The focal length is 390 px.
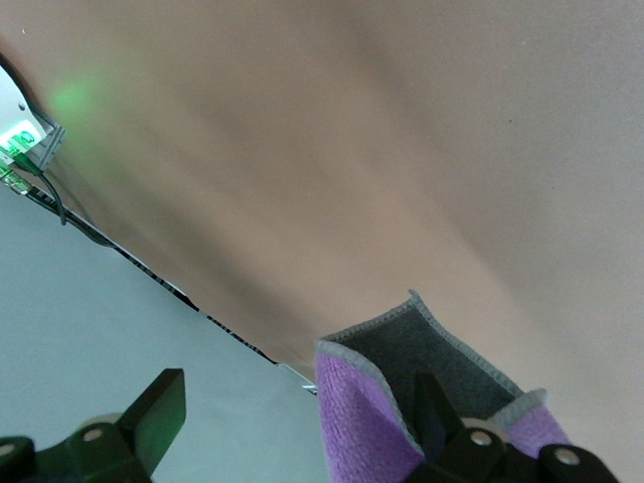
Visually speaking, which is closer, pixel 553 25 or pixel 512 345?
pixel 553 25

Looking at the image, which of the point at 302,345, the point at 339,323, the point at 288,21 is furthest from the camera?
the point at 302,345

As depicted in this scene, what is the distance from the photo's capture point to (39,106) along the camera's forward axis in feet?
1.598

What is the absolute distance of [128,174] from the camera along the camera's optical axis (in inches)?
21.06

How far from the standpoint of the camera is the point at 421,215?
0.425 metres

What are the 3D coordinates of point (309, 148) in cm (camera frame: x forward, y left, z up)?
(40.3, 1.6, 10.0)

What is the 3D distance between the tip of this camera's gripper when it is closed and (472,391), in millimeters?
100

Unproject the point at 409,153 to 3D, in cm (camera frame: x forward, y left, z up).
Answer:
(37.1, -8.0, 8.8)

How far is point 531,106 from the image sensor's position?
0.997ft

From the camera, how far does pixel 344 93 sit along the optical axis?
34.5 centimetres

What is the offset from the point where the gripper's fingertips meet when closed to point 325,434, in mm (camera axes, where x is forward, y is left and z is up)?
(32, -11, -33)

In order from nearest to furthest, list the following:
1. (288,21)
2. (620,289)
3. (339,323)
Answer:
(288,21) < (620,289) < (339,323)

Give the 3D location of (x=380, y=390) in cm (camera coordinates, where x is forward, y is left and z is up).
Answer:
(18.1, -2.6, -6.8)

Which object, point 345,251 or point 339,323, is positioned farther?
point 339,323

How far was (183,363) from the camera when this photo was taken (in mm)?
1241

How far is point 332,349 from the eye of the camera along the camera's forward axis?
0.673 ft

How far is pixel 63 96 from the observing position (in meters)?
0.459

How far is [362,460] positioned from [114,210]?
0.588 meters

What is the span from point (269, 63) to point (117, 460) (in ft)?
1.086

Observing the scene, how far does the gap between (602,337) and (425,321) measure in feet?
1.233

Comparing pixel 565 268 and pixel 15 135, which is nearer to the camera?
pixel 565 268

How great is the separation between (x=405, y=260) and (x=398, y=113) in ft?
0.658

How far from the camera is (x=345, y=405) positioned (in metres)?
0.191

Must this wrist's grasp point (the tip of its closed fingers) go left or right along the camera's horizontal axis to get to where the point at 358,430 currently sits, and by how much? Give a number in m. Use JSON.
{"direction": "right", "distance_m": 0.026}

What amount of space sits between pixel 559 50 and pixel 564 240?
0.636ft

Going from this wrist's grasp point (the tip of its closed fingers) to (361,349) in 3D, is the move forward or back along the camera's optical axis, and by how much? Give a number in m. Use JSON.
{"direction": "forward", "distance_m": 0.067}
